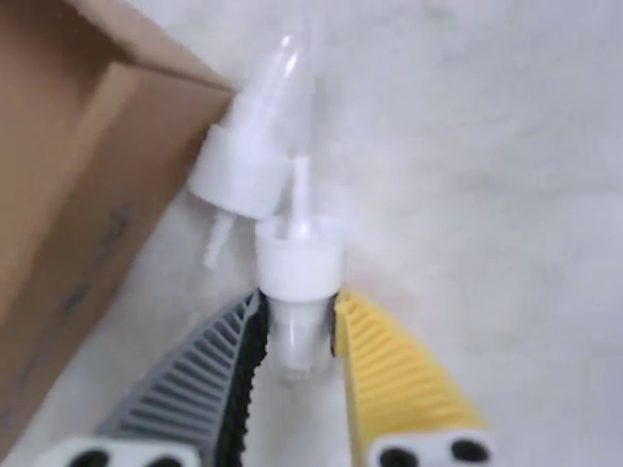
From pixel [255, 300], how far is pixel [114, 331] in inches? 3.3
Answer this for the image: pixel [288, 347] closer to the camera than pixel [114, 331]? Yes
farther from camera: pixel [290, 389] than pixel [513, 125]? Yes
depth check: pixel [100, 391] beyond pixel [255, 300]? Yes
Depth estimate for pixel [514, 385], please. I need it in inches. 5.7
